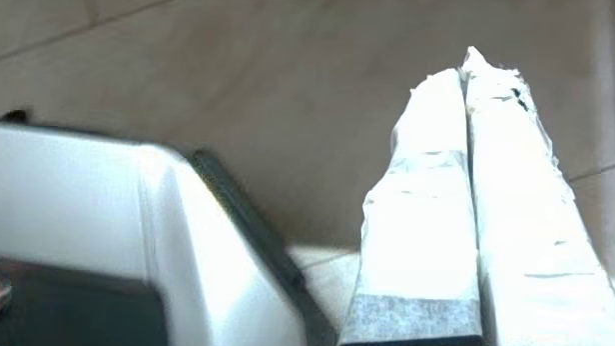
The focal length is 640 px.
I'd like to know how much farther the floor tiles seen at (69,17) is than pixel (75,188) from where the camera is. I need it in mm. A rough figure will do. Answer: Roughly 310 mm.
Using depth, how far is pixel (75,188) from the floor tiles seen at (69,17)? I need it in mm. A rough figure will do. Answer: Roughly 384 mm.
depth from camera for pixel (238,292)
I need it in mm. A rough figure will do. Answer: Roughly 466 mm.
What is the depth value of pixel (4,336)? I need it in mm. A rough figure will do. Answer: Roughly 507 mm.
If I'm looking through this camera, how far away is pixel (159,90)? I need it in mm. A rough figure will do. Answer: Roughly 764 mm.
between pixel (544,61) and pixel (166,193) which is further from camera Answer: Pixel (544,61).
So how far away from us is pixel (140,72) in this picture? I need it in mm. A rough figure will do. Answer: Roughly 771 mm.
